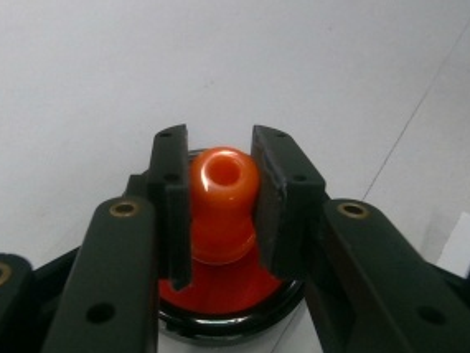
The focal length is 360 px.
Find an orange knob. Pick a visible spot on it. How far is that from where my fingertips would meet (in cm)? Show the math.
Where the fingertips would meet: pixel (210, 175), depth ≈ 10.8 cm
Orange knob: pixel (225, 180), depth ≈ 10.1 cm
Ahead = object depth - fingertip depth = 10.1 - 10.8 = -0.7 cm
Right of the fingertips ≈ 0.4 cm
Down from the fingertips ≈ 0.2 cm
Straight-line distance = √(ahead² + right² + down²) = √((-0.7)² + 0.4² + 0.2²) = 0.8 cm
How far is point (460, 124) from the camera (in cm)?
15.6
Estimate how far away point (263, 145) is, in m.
0.10
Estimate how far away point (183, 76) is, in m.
0.18
